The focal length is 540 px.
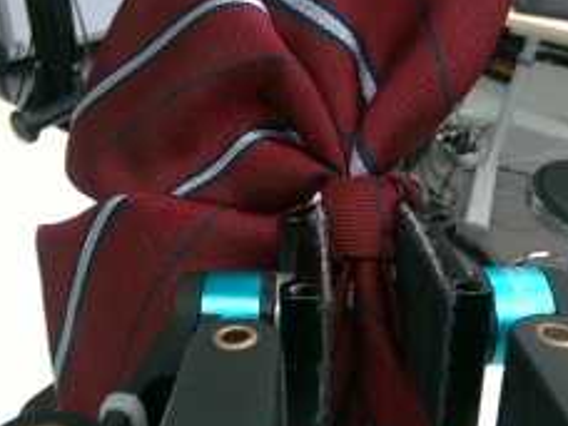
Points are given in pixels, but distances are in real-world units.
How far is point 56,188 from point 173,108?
1.451 feet

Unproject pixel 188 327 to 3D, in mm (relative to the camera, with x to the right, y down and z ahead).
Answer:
(-13, 16, 74)

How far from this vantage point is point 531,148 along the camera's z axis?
2104 millimetres

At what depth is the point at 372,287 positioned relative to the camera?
8.7 centimetres

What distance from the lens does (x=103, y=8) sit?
2292 millimetres

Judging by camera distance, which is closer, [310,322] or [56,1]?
[310,322]

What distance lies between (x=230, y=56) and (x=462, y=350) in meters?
0.059

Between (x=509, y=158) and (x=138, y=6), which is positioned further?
(x=509, y=158)

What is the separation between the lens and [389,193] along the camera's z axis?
8.9cm

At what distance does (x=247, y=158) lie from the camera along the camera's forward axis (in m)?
0.093

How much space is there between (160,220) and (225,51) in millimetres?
31

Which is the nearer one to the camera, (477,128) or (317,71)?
(317,71)

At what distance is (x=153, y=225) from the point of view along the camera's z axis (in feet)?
0.304

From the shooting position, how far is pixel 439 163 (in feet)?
6.342

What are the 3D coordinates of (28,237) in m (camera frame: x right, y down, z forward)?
(-0.203, 0.020, 0.440)

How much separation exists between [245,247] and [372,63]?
39 millimetres

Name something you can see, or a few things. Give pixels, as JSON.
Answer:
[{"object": "striped bow tie", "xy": [275, 120]}]

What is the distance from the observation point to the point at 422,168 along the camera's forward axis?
1.891 metres
